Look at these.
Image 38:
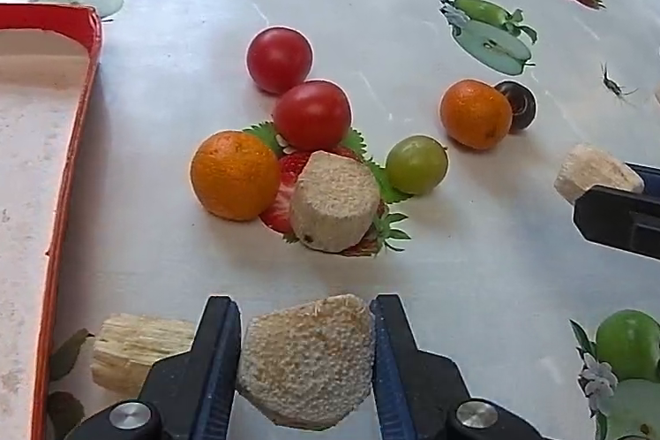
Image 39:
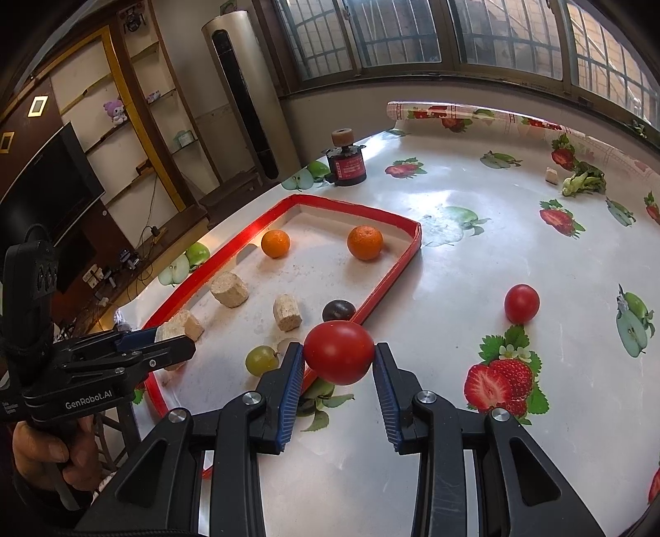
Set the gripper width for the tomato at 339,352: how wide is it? 3.2 cm
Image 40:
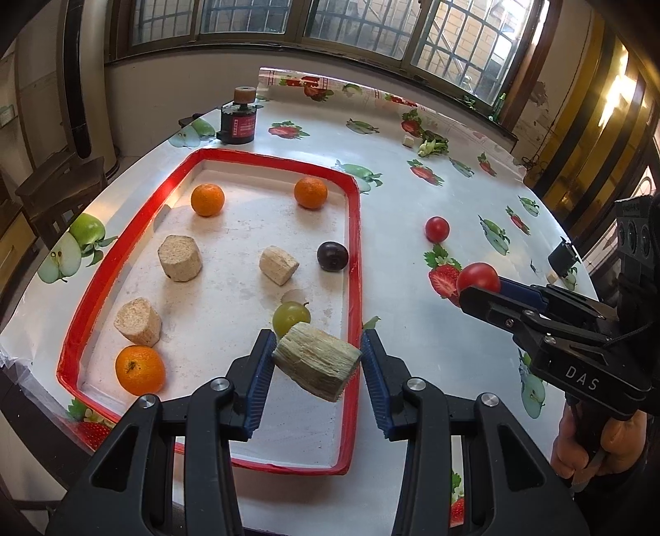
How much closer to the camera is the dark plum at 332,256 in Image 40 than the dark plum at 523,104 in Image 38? 5.1 cm
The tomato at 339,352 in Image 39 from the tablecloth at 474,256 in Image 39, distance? 19.9 cm
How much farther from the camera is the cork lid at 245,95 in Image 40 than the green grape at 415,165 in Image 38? 6.7 cm
